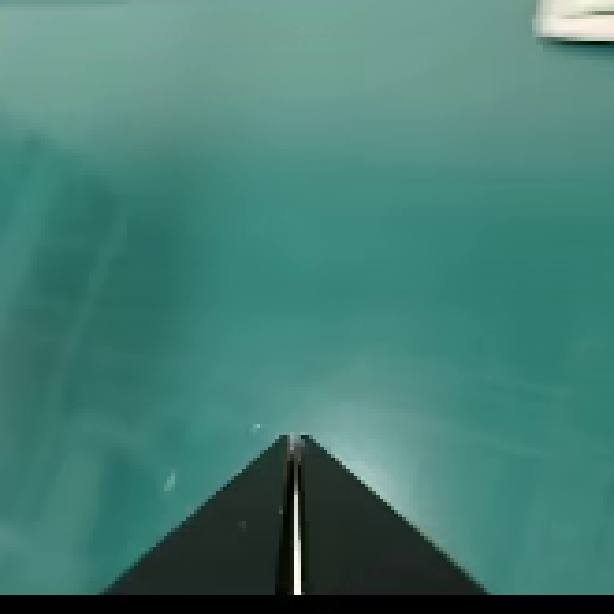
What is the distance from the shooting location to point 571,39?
0.52 metres

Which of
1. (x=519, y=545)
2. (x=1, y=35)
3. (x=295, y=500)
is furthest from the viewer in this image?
(x=1, y=35)

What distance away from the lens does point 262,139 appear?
56.7 centimetres

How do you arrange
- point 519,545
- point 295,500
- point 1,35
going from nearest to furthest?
1. point 295,500
2. point 519,545
3. point 1,35

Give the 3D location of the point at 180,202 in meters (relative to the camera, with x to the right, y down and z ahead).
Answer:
(-0.085, -0.070, 0.572)

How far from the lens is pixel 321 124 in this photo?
0.56m

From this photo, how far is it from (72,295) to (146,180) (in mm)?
95

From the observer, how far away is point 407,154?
527 millimetres

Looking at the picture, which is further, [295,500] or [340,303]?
[340,303]

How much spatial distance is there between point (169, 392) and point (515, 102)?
27.1 cm

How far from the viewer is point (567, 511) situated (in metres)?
0.43

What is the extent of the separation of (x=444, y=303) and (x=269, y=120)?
17.9 centimetres

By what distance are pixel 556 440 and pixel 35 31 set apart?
1.679 ft

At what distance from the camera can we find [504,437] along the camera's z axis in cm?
45.3

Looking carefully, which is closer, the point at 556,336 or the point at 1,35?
the point at 556,336

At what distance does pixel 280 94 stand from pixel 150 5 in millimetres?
152

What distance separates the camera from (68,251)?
59.2cm

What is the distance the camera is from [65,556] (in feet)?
1.68

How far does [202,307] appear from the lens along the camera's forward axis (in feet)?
1.76

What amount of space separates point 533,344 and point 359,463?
4.48 inches

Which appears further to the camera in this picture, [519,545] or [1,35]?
[1,35]

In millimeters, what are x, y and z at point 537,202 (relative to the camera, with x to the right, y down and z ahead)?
(129, -59, 492)

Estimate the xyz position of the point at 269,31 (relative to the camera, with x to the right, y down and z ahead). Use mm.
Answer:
(-26, -191, 597)
